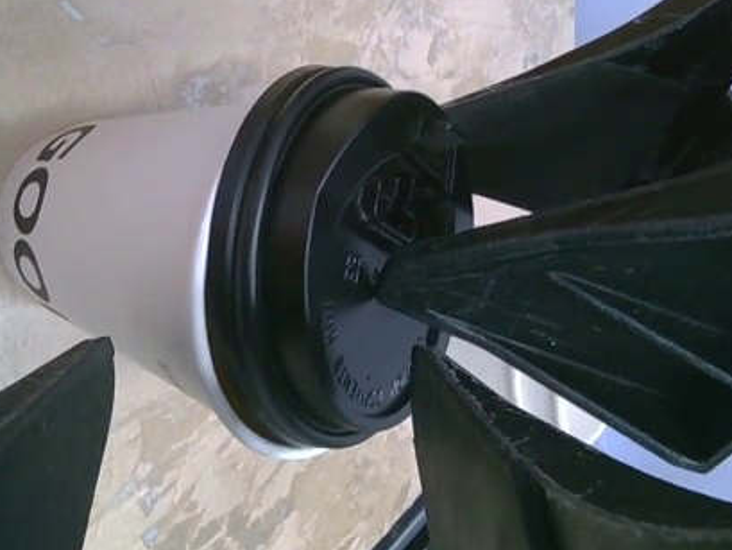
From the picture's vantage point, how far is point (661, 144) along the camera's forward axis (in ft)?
0.646

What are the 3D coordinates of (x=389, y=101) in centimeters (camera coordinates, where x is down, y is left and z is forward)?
(-3.6, -0.5, 14.6)

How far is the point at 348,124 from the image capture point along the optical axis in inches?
5.49

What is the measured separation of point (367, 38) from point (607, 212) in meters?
0.227

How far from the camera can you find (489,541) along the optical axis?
0.093 meters

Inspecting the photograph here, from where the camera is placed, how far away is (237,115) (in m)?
0.145

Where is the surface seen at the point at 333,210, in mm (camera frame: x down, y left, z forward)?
(-13, 6, 135)

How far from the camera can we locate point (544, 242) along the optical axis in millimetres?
140

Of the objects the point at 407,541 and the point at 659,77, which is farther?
the point at 407,541

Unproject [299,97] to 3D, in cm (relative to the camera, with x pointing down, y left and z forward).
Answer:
(-3.7, 1.4, 14.2)

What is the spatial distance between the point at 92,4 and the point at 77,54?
0.017 metres

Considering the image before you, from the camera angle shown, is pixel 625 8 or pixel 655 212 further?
pixel 625 8

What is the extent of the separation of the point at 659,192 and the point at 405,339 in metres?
0.063

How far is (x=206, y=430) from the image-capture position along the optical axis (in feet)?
0.963

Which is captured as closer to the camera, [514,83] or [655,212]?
[655,212]

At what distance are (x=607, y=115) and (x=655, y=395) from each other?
7.6 centimetres

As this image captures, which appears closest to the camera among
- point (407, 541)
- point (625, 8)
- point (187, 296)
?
point (187, 296)

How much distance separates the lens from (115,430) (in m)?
0.255

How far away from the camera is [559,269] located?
14.3 cm

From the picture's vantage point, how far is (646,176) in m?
0.203

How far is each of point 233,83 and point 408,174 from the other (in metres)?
0.143

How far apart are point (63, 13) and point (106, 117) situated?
0.036 metres

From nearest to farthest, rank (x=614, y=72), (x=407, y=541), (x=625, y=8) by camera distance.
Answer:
(x=614, y=72)
(x=407, y=541)
(x=625, y=8)
